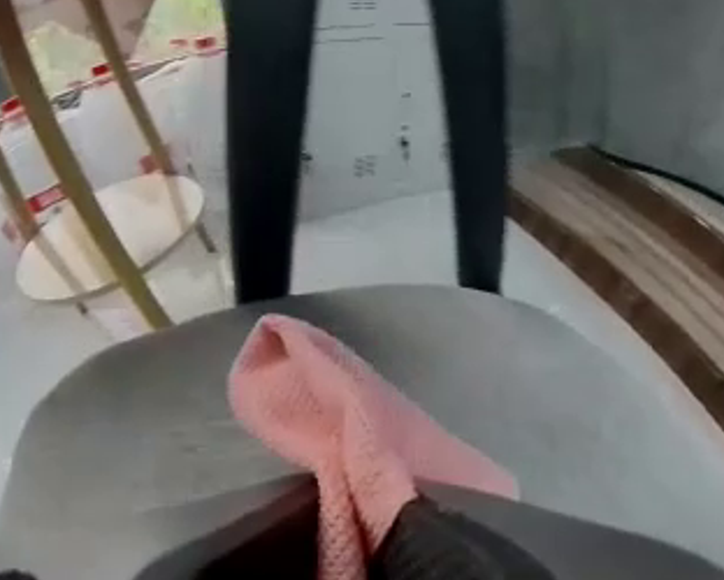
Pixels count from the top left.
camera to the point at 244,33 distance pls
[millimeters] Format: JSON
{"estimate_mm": 128}
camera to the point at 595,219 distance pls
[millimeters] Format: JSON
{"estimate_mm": 875}
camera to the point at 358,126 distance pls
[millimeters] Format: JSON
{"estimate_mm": 893}
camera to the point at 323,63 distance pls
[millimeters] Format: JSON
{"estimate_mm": 758}
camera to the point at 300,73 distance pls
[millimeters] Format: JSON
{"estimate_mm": 144}
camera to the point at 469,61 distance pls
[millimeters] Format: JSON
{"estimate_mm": 156}
